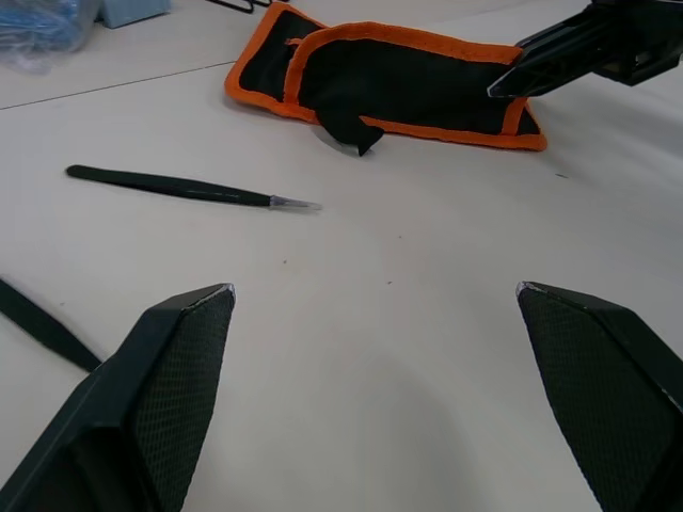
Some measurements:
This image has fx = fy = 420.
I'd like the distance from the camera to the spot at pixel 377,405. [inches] 5.4 in
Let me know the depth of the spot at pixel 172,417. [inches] 2.7 in
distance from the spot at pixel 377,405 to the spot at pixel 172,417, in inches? 3.3 in
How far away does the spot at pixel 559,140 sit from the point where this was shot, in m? 0.286 m
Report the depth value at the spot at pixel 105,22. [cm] 33.8 cm
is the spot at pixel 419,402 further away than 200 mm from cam no
